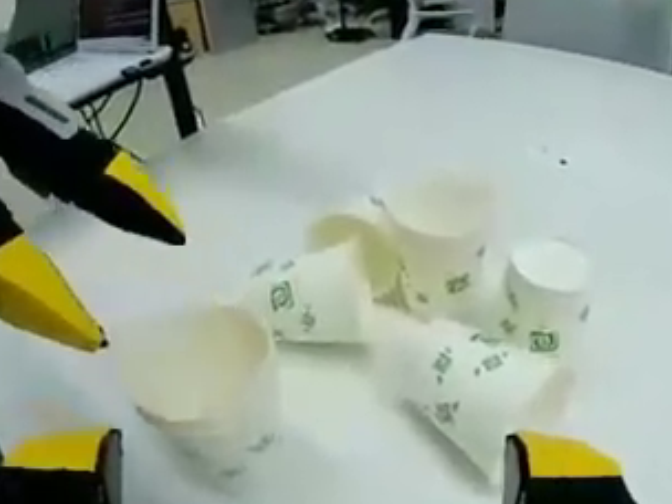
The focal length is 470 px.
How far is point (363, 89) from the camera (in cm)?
80.7
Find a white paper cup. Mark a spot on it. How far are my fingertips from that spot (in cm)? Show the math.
Where the fingertips would meet: at (347, 400), depth ≈ 12.8 cm
White paper cup: at (310, 297), depth ≈ 29.5 cm
Ahead = object depth − fingertip depth = 29.5 − 12.8 = 16.7 cm
Right of the fingertips ≈ -1.0 cm
Down from the fingertips ≈ 0.0 cm
Total distance = √(ahead² + right² + down²) = √(16.7² + (-1.0)² + 0.0²) = 16.7 cm
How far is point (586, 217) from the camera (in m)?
0.407
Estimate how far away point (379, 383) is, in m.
0.290
